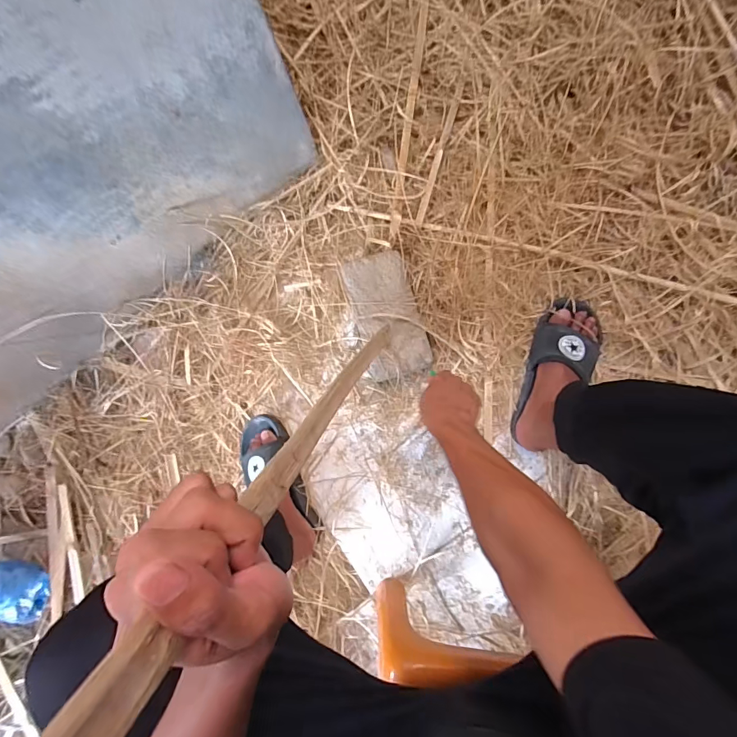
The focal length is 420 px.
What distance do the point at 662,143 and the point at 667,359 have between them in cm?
33.8

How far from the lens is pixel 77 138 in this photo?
0.509 m

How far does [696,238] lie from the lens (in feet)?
2.175

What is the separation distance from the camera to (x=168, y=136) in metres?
0.581

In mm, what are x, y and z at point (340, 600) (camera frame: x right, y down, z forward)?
(-50, 414, 730)

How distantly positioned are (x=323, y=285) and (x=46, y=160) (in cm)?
41.5

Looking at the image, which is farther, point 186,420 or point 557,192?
point 186,420

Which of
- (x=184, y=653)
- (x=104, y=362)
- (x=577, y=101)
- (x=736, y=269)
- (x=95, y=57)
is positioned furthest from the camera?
(x=104, y=362)

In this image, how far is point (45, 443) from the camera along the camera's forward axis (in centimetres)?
86.6

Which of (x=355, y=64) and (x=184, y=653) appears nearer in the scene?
(x=184, y=653)

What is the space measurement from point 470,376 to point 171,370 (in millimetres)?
557

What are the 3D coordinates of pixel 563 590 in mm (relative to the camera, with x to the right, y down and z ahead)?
(126, 144, 263)

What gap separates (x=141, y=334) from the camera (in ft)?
2.778

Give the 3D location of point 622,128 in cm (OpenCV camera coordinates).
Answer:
(41.0, -38.5, 68.5)

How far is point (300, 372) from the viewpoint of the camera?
0.780m

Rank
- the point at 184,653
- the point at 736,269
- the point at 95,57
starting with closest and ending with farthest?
1. the point at 184,653
2. the point at 95,57
3. the point at 736,269

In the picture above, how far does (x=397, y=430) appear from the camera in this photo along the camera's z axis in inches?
29.22

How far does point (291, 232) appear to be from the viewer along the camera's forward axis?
0.812 m

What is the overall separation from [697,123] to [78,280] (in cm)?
100.1

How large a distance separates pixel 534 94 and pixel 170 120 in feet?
1.956

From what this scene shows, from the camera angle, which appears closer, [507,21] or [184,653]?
[184,653]

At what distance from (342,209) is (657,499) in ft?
2.148

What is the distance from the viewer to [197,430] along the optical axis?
80.1cm
